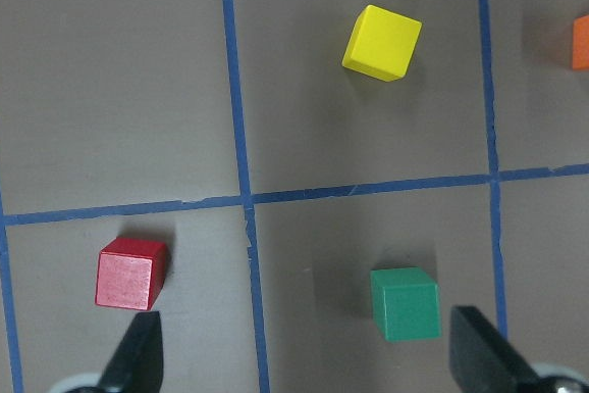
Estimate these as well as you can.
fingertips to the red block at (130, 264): 27.9 cm
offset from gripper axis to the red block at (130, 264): left by 13.0 cm, then down by 6.8 cm
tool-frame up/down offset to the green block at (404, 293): down by 9.5 cm
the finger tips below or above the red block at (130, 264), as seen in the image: below
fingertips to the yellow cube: 29.8 cm
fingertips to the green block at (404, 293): 28.1 cm
